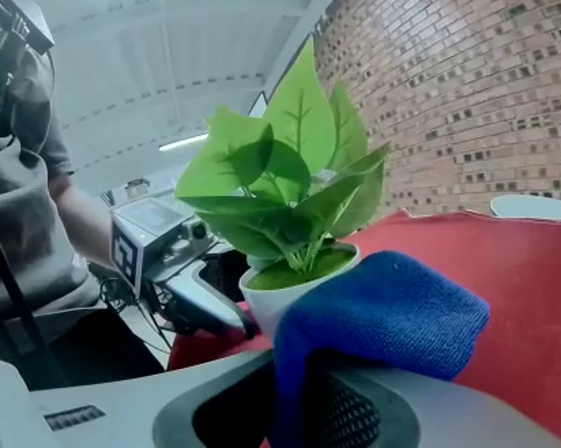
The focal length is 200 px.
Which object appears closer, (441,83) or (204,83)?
(441,83)

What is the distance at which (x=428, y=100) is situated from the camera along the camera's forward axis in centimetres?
117.8

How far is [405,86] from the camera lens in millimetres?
1304

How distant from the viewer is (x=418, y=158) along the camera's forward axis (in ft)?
4.650

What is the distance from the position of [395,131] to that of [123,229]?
1928mm

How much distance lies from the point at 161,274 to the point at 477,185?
1677 mm

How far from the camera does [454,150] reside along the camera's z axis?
44.36 inches

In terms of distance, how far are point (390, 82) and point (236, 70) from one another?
2.941m

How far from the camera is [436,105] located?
3.728 ft

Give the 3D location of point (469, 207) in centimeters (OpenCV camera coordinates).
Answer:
(130.0, -14.8, 112.3)

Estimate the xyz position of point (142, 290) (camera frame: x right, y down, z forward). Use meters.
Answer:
(-0.154, 0.070, 0.197)

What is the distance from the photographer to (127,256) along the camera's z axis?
198 millimetres

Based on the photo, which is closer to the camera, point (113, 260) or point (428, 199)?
point (113, 260)

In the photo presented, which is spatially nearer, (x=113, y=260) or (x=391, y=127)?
(x=113, y=260)

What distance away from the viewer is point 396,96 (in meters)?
1.402

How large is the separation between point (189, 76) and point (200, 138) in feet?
5.751

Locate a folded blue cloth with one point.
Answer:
[383,313]

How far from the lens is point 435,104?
44.94 inches

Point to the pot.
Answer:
(268, 286)
